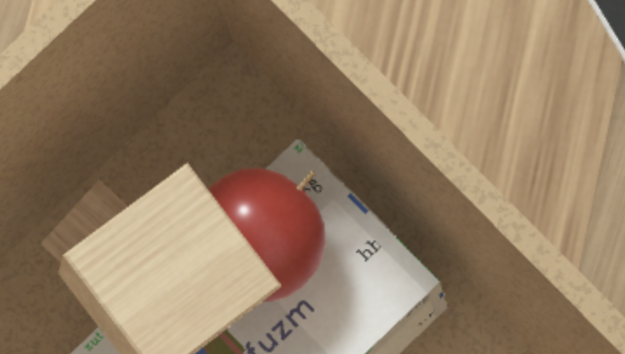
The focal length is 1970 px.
Seen from the camera, the cube at (x=166, y=276) lies at a depth of 788 millimetres.
Straight-line distance, the cube at (x=166, y=276) to pixel (x=252, y=217): 76 millimetres.
Taking depth into account, pixel (x=472, y=178) and pixel (x=37, y=330) are 304 millimetres apart.
The image puts pixel (x=472, y=178) at a depth of 763 millimetres.
